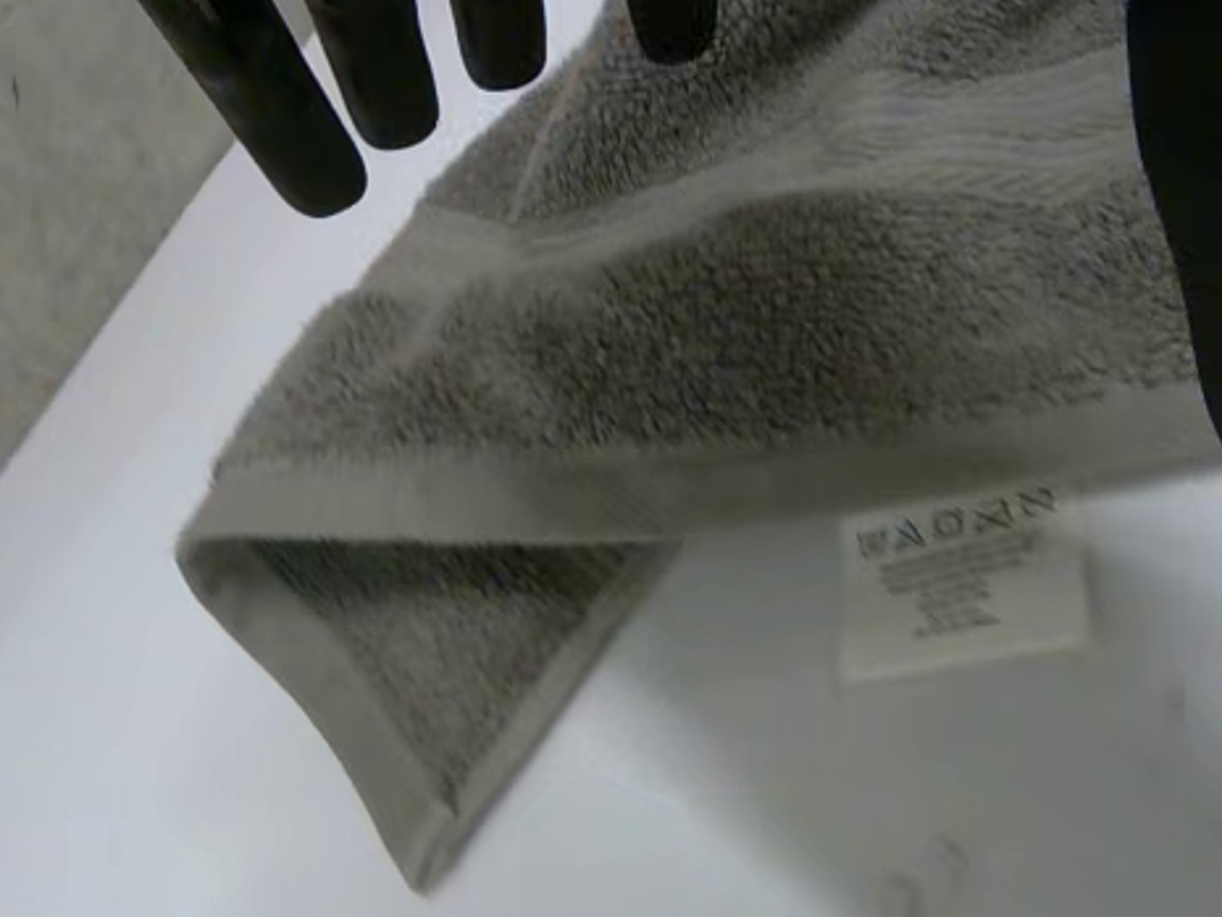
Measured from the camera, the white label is 18.0 cm away.
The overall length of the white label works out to 4.3 cm.
